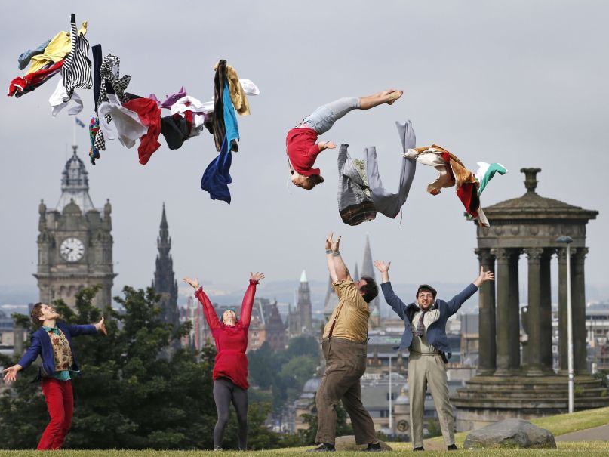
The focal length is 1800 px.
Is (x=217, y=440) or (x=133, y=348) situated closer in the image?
(x=217, y=440)

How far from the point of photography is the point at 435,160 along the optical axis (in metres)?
23.4

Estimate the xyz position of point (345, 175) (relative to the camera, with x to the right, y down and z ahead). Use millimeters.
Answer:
(531, -689, 23500)

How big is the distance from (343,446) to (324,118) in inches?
215

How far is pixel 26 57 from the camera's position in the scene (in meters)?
23.3

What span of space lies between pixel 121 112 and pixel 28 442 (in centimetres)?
3259

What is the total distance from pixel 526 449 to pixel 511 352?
114 ft

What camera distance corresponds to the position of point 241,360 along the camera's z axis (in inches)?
969

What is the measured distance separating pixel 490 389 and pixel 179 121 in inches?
1382

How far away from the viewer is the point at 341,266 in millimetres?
23908

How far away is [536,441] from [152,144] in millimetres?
7193

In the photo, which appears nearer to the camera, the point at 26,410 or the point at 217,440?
the point at 217,440

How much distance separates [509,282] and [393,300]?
35156 millimetres

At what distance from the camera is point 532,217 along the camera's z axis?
57170mm

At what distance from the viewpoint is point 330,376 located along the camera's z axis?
77.2 feet

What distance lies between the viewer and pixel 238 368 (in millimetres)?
24484

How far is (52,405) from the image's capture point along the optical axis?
23590mm

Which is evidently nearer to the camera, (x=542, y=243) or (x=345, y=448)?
(x=345, y=448)

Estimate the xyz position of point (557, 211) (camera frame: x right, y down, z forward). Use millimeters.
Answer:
(8021, -527, 57202)

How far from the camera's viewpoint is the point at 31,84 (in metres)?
22.9

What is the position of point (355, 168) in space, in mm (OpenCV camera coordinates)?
(667, -785, 23423)
